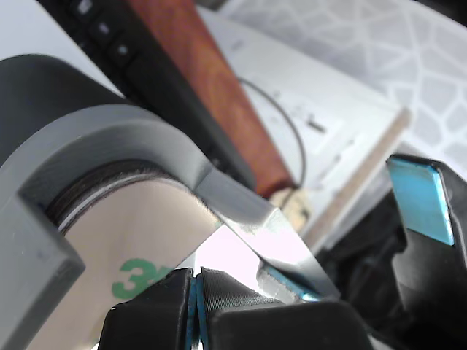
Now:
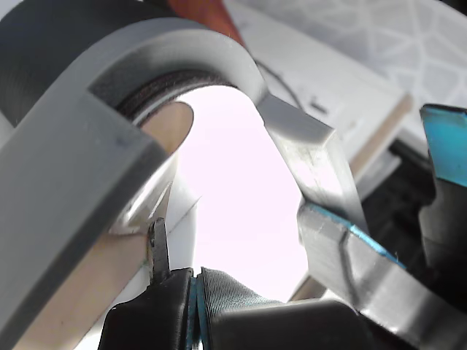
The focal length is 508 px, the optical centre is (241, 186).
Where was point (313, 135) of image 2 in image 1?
[254, 215]
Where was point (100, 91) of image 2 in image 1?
[29, 193]
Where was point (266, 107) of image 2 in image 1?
[209, 184]
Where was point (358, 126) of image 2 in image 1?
[357, 143]
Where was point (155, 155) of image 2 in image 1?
[73, 268]
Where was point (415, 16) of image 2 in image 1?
[412, 29]
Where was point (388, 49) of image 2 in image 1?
[385, 63]
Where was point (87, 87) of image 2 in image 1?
[16, 191]
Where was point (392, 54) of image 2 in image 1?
[389, 68]
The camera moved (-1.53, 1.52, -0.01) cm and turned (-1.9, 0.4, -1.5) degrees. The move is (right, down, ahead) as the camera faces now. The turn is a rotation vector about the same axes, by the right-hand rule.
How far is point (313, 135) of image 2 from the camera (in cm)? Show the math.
Same point in image 1: (254, 215)
Lens distortion: small
Without the rotation = (254, 215) rotated by (1.9, -0.4, 1.5) degrees = (250, 198)
Disparity in x = 250 - 313 = -63 px
Pixels from centre = 250 - 241 = 9 px
Depth = (focal length * move right - pixels from centre * move ahead) / disparity = (508 * (-1.53) - 9 * (-0.01)) / (-63) = (-777.24 - (-0.09)) / (-63) = -777.15 / (-63) = 12.3 cm
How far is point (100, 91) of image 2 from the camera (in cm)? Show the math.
Same point in image 1: (29, 193)
Lens distortion: too large to triangulate
Estimated depth ≈ 8.9 cm
